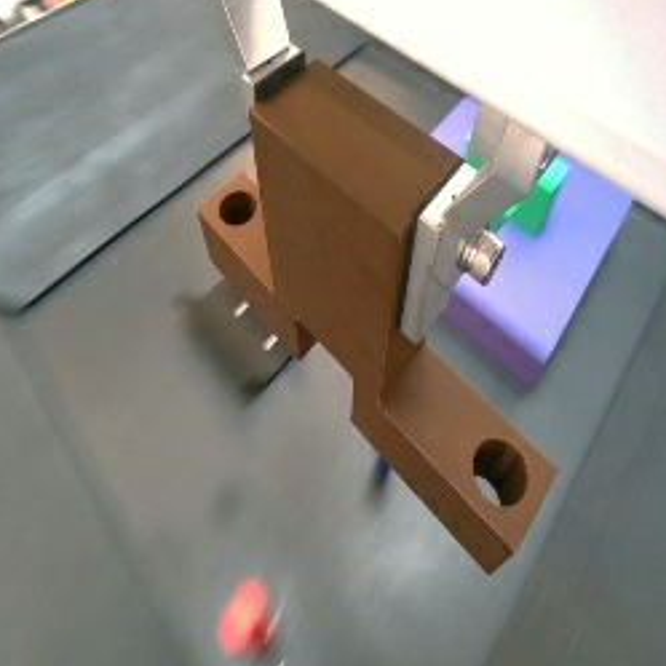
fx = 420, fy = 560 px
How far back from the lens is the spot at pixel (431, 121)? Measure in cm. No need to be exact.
64 centimeters
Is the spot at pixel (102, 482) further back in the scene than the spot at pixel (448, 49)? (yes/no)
yes
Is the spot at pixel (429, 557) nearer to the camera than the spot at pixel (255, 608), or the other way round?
the spot at pixel (255, 608)
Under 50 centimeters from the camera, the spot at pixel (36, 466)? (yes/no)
yes
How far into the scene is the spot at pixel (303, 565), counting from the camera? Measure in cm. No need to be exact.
37 centimeters
